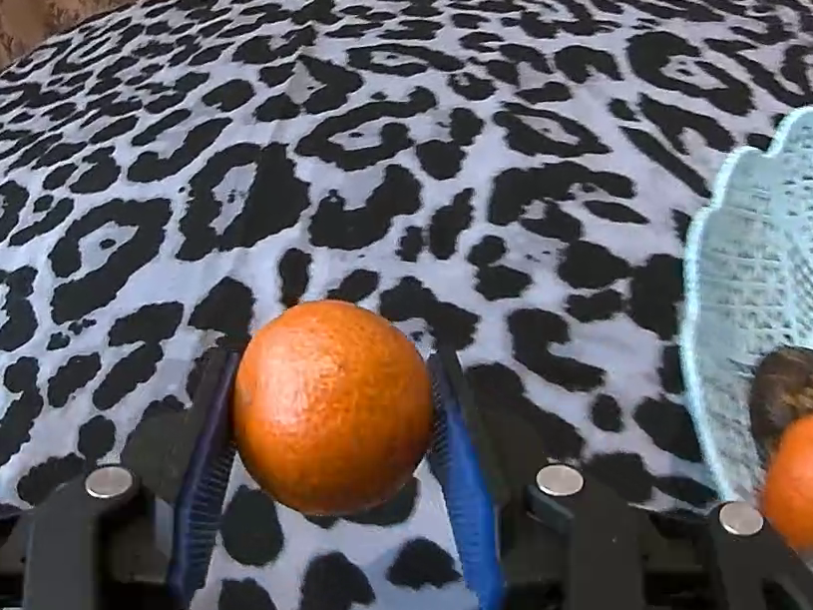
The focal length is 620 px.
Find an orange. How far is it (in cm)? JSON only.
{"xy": [332, 385], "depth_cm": 9.5}
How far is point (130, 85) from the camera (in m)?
0.430
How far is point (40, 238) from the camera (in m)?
0.321
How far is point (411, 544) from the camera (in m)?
0.169
